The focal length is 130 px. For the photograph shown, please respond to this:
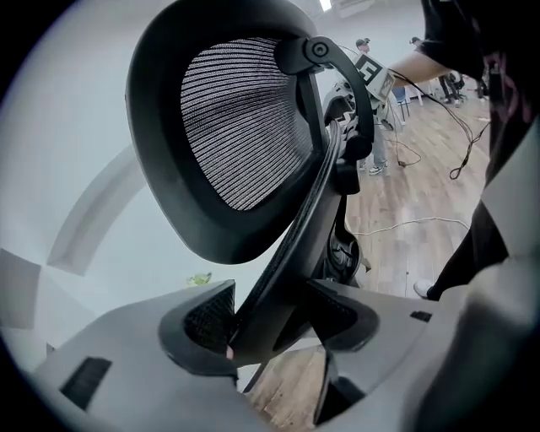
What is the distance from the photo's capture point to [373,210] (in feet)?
3.300

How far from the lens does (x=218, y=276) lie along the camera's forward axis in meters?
0.649

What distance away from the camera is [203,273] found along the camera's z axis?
67.9 cm

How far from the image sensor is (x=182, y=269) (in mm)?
620

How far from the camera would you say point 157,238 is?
55.8cm

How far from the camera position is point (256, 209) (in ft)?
0.356

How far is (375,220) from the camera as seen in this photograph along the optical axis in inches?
37.10

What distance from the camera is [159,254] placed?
54.9cm
